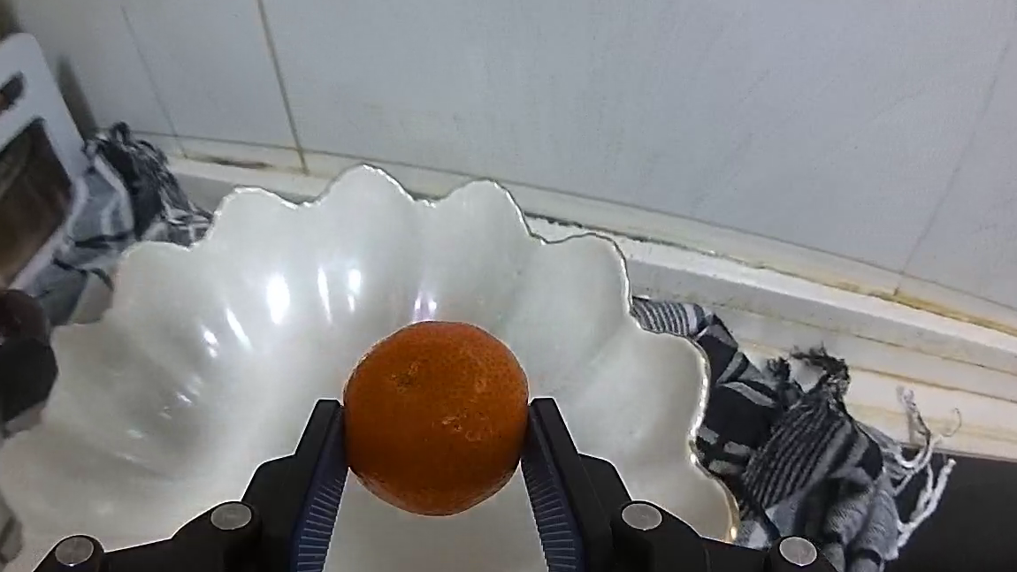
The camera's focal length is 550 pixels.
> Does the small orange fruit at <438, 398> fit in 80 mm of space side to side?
Yes.
